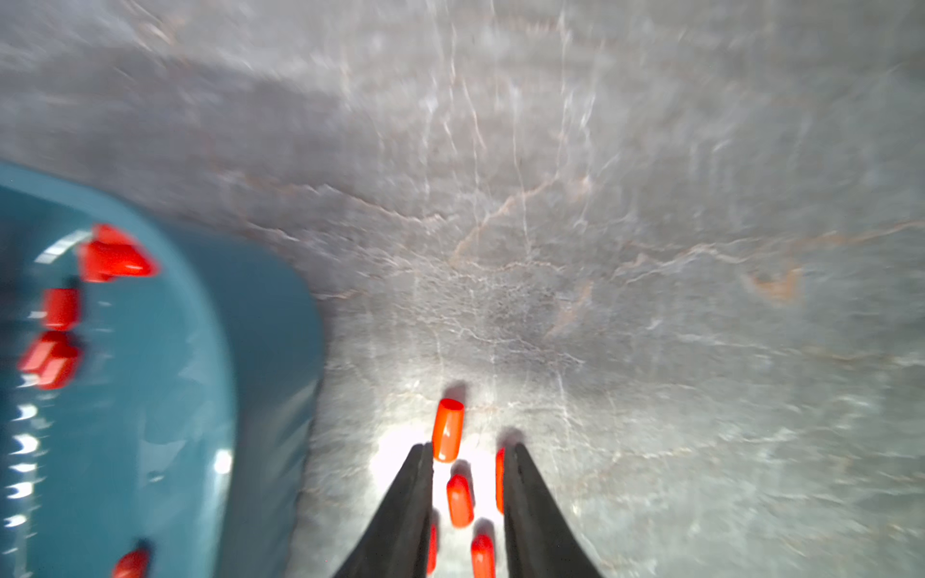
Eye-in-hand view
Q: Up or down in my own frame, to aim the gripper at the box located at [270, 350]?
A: up
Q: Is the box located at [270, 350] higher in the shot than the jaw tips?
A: yep
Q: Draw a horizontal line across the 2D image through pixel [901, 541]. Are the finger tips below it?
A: nope
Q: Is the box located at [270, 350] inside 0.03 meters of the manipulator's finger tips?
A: nope
